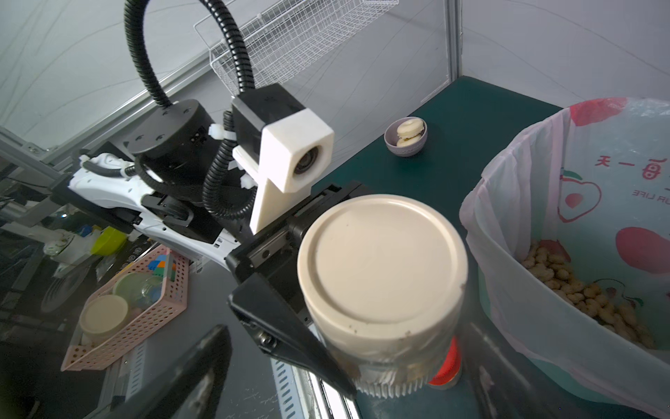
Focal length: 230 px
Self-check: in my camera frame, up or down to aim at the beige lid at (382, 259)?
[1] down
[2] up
[2] up
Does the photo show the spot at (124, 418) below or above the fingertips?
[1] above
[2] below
[2] below
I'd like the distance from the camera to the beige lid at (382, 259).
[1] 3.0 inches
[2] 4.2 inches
[2] 4.2 inches
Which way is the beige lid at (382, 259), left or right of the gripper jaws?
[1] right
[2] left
[1] right
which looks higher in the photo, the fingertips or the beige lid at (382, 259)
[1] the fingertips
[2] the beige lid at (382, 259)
[2] the beige lid at (382, 259)
